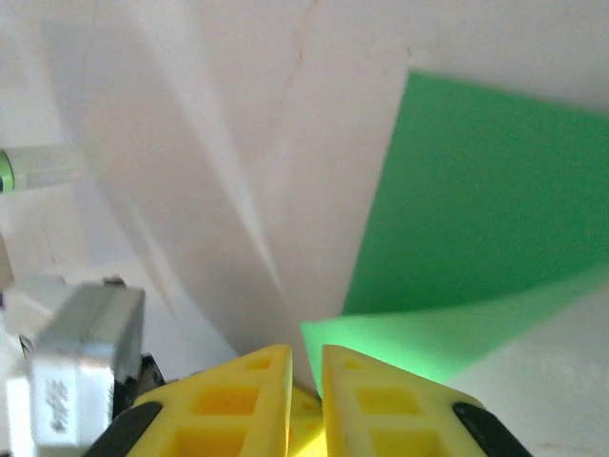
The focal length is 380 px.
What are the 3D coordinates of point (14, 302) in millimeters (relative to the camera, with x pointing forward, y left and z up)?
(126, 98, -25)

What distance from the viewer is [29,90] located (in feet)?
1.071

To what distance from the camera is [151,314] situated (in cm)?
27.6

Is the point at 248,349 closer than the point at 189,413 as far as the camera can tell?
No

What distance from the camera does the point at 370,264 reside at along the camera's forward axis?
0.142m

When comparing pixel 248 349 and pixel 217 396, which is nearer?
pixel 217 396

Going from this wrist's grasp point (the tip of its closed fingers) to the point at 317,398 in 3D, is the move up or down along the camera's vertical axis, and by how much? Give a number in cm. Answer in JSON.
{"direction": "down", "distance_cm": 4.7}

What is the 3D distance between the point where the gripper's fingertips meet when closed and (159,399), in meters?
0.039

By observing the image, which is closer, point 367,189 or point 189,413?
point 189,413

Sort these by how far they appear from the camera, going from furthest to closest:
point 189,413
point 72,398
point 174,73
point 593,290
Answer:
1. point 174,73
2. point 72,398
3. point 593,290
4. point 189,413

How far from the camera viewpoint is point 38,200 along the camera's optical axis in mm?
384

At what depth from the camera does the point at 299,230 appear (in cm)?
16.2

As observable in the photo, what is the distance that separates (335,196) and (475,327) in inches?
2.64

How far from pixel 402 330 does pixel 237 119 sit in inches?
4.49

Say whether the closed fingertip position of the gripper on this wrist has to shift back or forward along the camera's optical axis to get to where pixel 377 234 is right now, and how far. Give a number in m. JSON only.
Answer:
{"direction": "forward", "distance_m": 0.043}

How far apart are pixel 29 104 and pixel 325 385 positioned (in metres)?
0.383

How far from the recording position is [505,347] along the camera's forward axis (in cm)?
11.7

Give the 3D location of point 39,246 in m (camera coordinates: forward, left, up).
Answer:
(0.421, 0.299, -0.020)

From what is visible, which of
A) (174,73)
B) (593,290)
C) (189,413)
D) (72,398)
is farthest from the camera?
(174,73)

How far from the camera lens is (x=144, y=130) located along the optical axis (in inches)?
8.72

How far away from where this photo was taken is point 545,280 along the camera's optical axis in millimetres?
105

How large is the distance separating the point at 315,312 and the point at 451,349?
60mm

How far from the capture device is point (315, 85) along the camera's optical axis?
0.455 ft

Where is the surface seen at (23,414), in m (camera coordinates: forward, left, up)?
(0.118, 0.089, -0.059)

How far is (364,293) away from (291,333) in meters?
0.052

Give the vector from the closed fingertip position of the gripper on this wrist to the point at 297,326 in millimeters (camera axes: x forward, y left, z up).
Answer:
(83, 4, -12)

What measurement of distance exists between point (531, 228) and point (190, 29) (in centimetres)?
16.6
